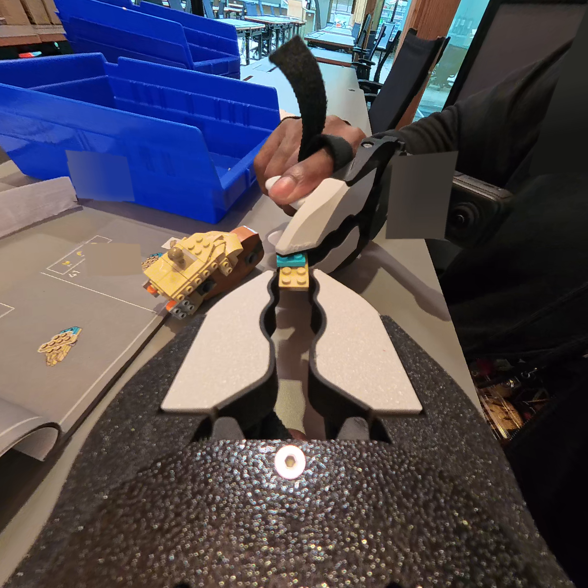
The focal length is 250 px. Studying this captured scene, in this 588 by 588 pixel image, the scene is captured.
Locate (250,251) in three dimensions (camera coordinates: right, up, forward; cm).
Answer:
(-3.9, 3.9, 22.3)

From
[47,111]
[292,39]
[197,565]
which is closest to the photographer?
[197,565]

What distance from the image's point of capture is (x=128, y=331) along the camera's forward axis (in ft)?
0.61

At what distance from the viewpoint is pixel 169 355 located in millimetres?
77

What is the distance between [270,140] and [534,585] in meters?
0.25

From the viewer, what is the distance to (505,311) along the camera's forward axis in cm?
22.8

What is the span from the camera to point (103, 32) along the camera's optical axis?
48.0 centimetres

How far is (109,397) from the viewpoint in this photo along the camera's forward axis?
160 millimetres

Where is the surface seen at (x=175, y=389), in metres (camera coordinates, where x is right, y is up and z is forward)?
(-0.032, -0.026, 0.067)

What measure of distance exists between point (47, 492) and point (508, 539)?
19.4cm

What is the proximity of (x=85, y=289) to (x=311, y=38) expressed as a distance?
4848mm

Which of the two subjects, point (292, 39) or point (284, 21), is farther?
point (284, 21)

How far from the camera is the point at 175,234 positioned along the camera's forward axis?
27.2 cm

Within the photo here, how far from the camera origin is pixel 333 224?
0.491 ft

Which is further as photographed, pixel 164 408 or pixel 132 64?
pixel 132 64

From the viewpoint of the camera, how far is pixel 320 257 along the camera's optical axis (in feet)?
0.52

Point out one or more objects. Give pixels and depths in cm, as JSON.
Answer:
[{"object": "grey table", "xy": [391, 286], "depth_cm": 25.8}, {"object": "tan two-by-two plate", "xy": [294, 278], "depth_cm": 13.2}, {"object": "open instruction booklet", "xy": [79, 318], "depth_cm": 19.0}, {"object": "dark sleeve", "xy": [490, 132], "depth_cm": 29.0}, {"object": "small teal plate", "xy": [291, 261], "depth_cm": 13.7}]
